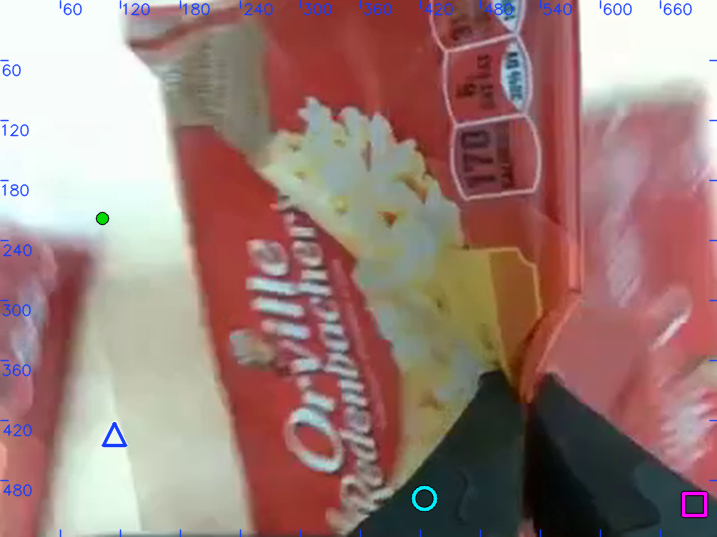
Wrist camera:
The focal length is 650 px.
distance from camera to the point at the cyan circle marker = 63 millimeters
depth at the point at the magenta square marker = 58 millimeters
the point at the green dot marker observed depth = 181 millimeters
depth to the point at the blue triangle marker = 186 millimeters
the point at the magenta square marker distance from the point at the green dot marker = 161 millimeters
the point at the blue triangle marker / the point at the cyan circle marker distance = 143 millimeters
